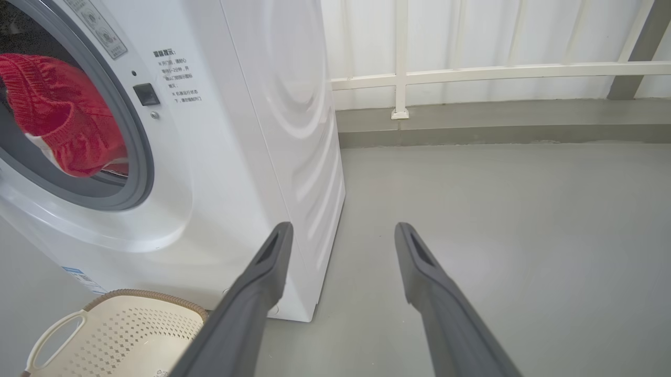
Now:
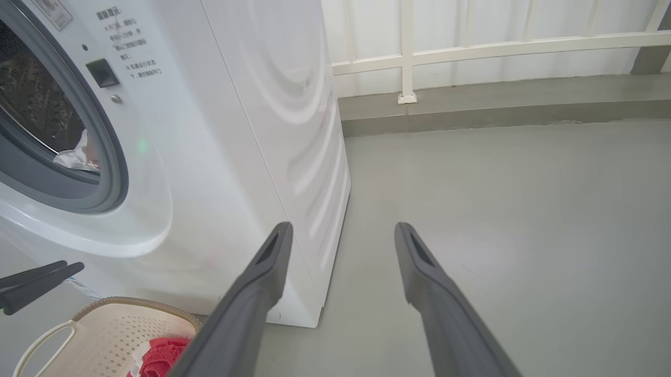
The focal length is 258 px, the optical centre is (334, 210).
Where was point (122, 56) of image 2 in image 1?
[170, 85]
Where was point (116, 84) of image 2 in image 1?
[157, 103]
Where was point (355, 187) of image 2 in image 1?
[349, 196]
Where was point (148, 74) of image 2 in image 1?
[190, 100]
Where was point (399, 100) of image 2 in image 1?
[392, 116]
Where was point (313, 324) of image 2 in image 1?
[308, 319]
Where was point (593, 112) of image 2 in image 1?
[570, 133]
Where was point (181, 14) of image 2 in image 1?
[219, 55]
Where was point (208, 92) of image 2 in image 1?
[236, 115]
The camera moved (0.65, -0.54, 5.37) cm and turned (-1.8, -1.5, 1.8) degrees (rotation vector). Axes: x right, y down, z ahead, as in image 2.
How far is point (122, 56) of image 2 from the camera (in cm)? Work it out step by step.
Match in image 1: (170, 85)
Lens distortion: too large to triangulate
Depth by eye ≈ 18.7 cm
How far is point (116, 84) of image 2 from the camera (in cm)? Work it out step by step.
Match in image 1: (157, 103)
Lens distortion: too large to triangulate
Depth by eye ≈ 22.4 cm
